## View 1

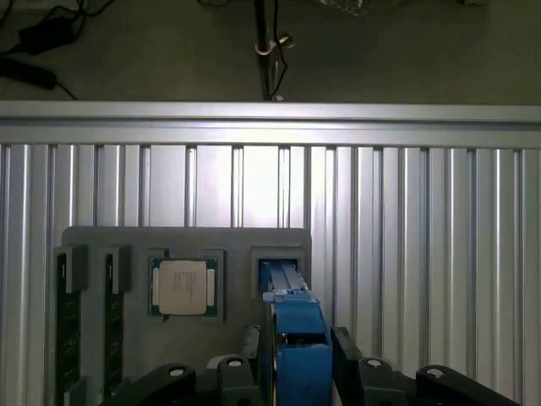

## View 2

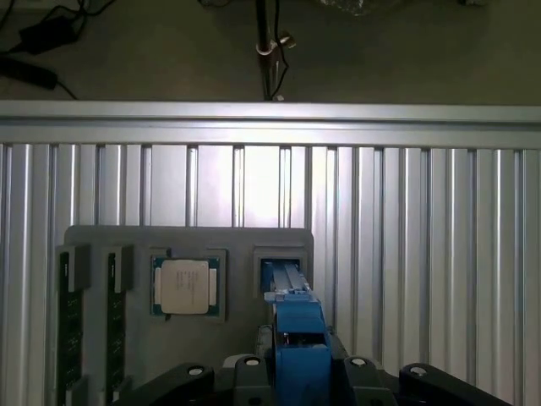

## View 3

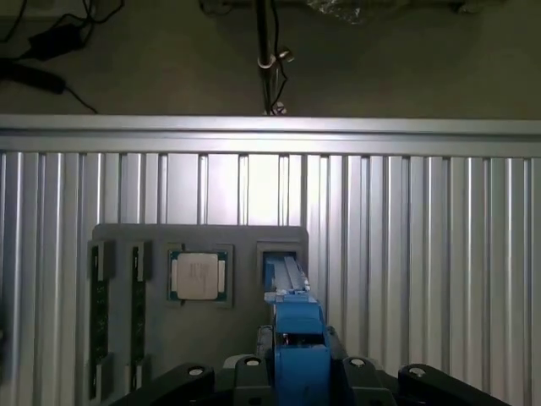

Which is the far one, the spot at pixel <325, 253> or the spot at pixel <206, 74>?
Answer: spot at pixel <206, 74>
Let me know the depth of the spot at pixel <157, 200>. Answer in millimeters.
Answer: 324
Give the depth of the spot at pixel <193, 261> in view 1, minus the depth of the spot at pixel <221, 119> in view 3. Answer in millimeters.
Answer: -68
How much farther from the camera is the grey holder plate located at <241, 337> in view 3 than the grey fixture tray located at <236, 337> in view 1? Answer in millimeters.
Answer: 43
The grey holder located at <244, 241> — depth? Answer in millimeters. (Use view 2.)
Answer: 271
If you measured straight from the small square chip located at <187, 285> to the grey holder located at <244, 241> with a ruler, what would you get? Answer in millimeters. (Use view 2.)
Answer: 56
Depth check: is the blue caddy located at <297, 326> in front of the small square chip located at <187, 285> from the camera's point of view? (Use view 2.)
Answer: yes
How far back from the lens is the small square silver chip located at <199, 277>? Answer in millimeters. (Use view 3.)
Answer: 298
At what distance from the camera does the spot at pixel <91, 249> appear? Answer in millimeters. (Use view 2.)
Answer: 269
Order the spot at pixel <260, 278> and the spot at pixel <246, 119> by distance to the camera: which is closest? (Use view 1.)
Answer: spot at pixel <260, 278>
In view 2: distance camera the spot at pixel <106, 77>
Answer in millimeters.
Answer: 1112
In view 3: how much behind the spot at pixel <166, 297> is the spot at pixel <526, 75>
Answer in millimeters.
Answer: 833
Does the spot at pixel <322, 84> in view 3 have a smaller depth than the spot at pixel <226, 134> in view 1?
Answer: no
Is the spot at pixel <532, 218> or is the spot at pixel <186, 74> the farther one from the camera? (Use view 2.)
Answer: spot at pixel <186, 74>
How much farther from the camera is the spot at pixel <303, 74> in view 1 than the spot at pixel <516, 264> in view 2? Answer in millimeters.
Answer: 804
